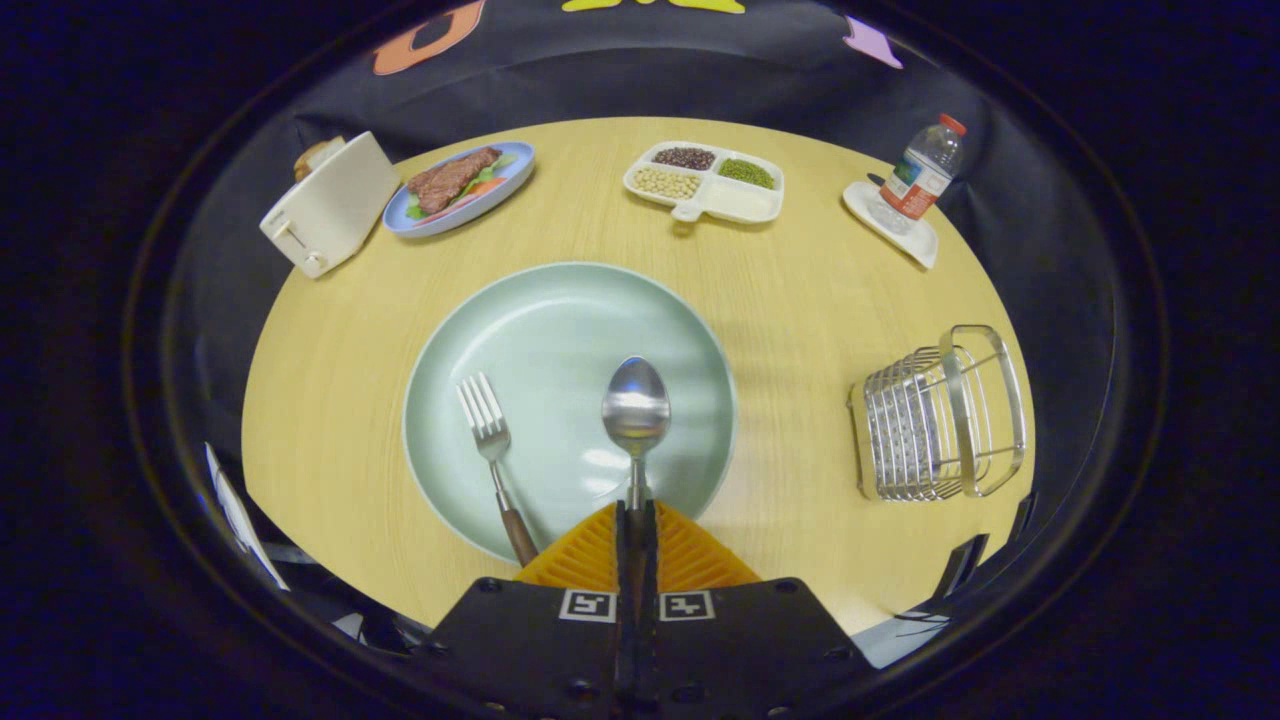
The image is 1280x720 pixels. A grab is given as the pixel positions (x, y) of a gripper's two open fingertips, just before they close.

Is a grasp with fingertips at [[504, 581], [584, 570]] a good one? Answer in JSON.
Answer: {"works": false, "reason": "misses"}

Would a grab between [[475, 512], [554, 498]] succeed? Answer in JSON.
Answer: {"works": true}

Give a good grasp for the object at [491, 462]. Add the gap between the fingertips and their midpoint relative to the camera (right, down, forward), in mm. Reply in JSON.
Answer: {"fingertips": [[499, 533], [529, 500]], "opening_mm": 32, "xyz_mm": [-75, 96, 149]}

